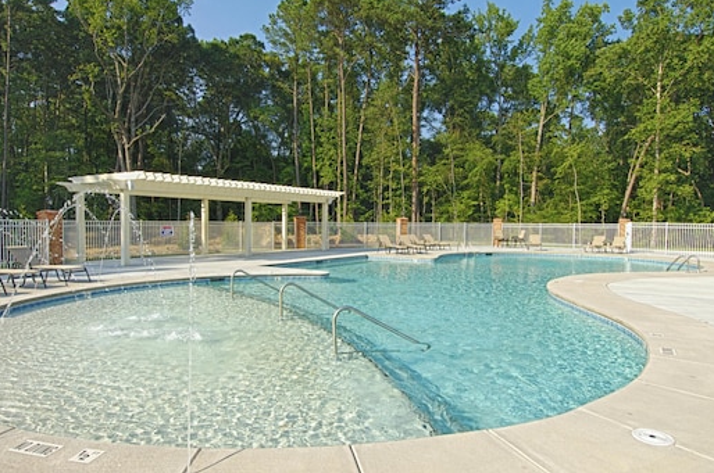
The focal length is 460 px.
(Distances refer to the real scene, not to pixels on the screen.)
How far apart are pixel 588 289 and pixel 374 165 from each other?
24.5 m

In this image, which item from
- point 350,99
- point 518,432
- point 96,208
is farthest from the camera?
point 350,99

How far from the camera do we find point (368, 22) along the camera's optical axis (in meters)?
29.4

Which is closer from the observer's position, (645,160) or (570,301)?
(570,301)

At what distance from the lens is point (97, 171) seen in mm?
30169

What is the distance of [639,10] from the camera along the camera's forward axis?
101ft

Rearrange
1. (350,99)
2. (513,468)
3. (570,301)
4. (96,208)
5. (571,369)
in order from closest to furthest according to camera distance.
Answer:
(513,468) → (571,369) → (570,301) → (96,208) → (350,99)

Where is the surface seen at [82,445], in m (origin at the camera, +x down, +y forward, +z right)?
(1.26, 2.71, -1.66)

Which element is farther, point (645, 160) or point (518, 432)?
point (645, 160)

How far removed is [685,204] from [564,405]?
3055 cm

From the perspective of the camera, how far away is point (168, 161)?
33.0m

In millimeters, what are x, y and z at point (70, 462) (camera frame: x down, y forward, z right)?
(1248, 2473, -1584)

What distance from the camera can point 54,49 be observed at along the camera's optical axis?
86.5 feet

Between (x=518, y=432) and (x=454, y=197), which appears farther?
(x=454, y=197)

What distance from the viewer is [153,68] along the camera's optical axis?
2703 cm

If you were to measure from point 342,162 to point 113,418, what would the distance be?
30.3 m

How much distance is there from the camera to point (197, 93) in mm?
32804

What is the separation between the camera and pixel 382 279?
12861mm

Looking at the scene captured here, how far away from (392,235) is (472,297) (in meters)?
15.5

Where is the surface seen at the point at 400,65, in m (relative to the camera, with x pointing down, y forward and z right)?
(-11.51, 30.79, 2.91)

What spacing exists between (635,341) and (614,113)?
3198cm

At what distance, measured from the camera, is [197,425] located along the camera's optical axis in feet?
12.2

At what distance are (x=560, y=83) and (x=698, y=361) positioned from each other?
1207 inches
